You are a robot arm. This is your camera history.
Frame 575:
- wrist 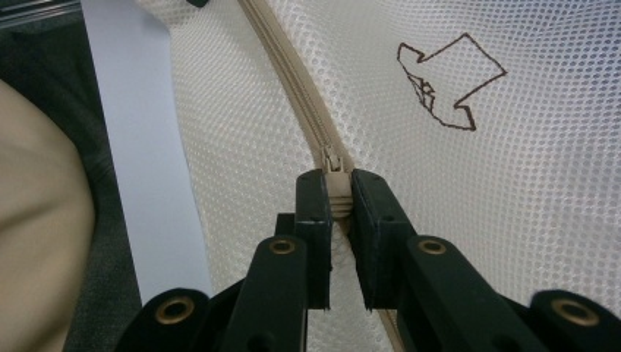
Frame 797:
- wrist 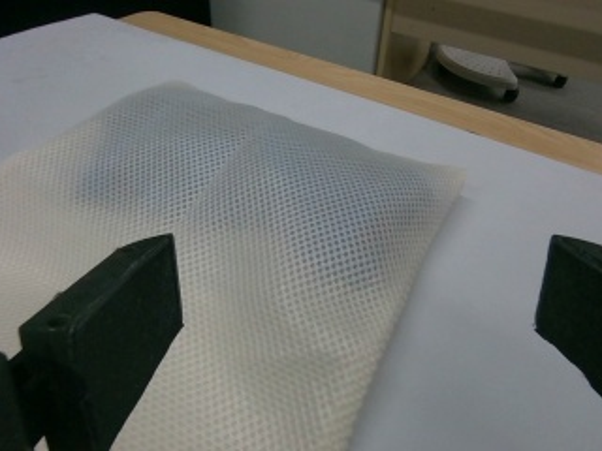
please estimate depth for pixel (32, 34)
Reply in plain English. The z-distance from the camera to pixel (32, 34) is 21 inches.
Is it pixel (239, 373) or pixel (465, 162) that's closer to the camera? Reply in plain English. In the comparison between pixel (239, 373) and pixel (465, 162), the closer to the camera is pixel (239, 373).
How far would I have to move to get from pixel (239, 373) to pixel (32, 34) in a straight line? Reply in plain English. Pixel (239, 373) and pixel (32, 34) sit about 21 inches from each other.
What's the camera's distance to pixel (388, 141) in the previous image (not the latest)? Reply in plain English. The depth at pixel (388, 141) in the previous image (not the latest) is 5 inches.
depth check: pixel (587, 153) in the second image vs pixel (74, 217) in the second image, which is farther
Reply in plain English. In terms of distance to the camera, between pixel (587, 153) in the second image and pixel (74, 217) in the second image the larger belongs to pixel (587, 153) in the second image.
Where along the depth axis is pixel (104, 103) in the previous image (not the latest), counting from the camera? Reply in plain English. The depth at pixel (104, 103) in the previous image (not the latest) is 7 inches.
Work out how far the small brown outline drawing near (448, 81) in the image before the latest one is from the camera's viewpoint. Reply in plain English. The distance from the camera to the small brown outline drawing near (448, 81) in the image before the latest one is 7 inches.
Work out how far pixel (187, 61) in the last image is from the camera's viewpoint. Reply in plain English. Seen from the camera, pixel (187, 61) in the last image lies at a depth of 19 inches.
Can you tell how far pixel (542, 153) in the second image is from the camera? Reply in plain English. Seen from the camera, pixel (542, 153) in the second image lies at a depth of 15 inches.
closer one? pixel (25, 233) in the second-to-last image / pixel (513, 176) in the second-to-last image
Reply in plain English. Of pixel (25, 233) in the second-to-last image and pixel (513, 176) in the second-to-last image, nearest the camera position is pixel (513, 176) in the second-to-last image.
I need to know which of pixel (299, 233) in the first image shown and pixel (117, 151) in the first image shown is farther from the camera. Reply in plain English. Of pixel (299, 233) in the first image shown and pixel (117, 151) in the first image shown, the one farther from the camera is pixel (117, 151) in the first image shown.
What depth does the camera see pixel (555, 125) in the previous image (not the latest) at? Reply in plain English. The z-distance from the camera to pixel (555, 125) in the previous image (not the latest) is 7 inches.
